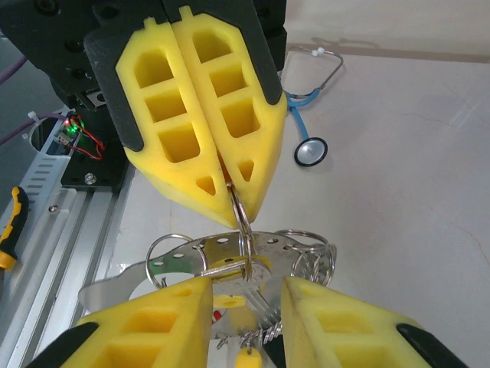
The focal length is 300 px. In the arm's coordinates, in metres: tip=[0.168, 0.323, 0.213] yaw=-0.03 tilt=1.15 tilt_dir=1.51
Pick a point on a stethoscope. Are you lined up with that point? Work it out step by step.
Stethoscope: at (310, 152)
Spot straight below the gripper: below the picture
Error right in the picture ≈ 0.100 m
Error up in the picture ≈ 0.251 m
Picture right, in the arm's axes = (cos(yaw), sin(yaw)) = (cos(-0.03), sin(-0.03)) = (1.000, -0.030)
Picture up, in the arm's axes = (-sin(yaw), cos(yaw)) = (0.030, 1.000)
Move = error right × picture right + error up × picture up = 0.100 × (1.000, -0.030) + 0.251 × (0.030, 1.000) = (0.108, 0.248) m
Target = tip + move = (0.168, 0.323) + (0.108, 0.248) = (0.276, 0.571) m
Distance to move = √(0.108² + 0.248²) = 0.270 m
Lined up (within 0.02 m)? 0.270 ≥ 0.02, so no
